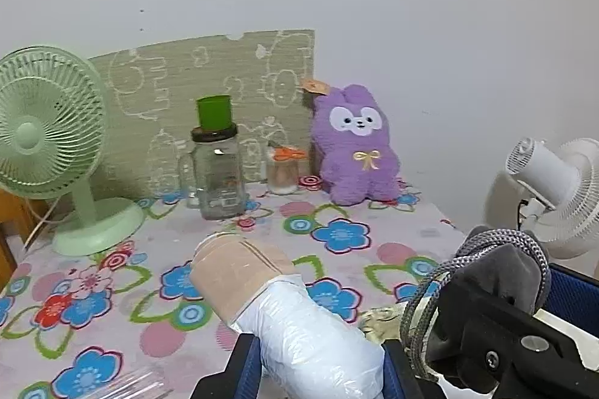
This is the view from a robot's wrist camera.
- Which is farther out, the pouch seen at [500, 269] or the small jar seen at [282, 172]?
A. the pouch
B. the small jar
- B. the small jar
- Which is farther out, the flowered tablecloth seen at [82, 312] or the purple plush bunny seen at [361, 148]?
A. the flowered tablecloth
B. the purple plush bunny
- B. the purple plush bunny
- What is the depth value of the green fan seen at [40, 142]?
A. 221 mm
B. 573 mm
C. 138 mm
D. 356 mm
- D. 356 mm
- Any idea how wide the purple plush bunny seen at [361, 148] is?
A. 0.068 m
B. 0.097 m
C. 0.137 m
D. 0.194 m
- C. 0.137 m
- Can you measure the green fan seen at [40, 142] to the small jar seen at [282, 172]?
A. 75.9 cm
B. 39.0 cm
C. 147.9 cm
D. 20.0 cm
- B. 39.0 cm
